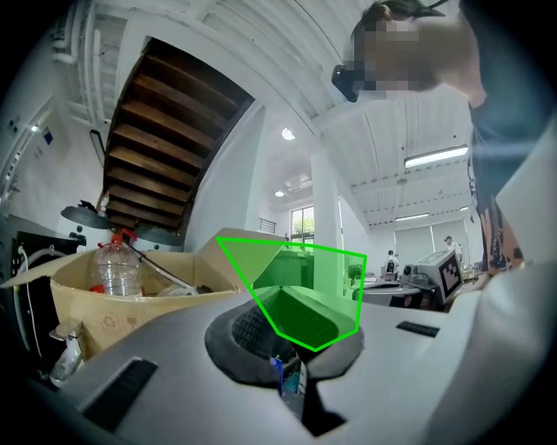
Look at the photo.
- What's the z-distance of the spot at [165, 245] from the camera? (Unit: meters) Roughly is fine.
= 1.0
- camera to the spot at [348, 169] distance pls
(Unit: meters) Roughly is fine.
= 2.3
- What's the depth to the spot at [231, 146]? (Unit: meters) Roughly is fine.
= 1.4
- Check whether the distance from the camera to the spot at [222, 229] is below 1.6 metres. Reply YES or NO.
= YES
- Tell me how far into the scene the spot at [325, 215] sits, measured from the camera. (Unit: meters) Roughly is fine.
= 1.3
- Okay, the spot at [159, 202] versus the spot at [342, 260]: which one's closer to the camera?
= spot at [342, 260]
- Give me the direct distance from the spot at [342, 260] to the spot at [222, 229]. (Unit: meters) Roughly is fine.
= 1.2
